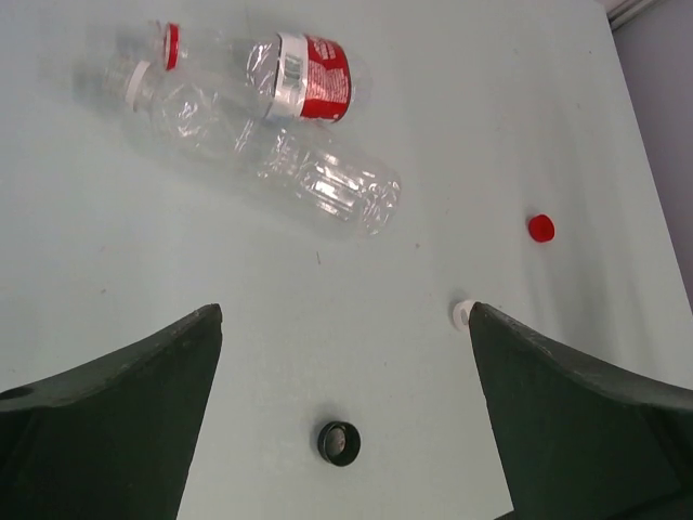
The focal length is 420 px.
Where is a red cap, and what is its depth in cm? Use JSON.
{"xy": [539, 226], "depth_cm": 48.0}
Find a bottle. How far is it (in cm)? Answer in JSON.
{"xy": [200, 114], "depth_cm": 31.0}
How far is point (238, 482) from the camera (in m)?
0.273
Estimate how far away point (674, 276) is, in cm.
64.4
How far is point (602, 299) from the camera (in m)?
0.529
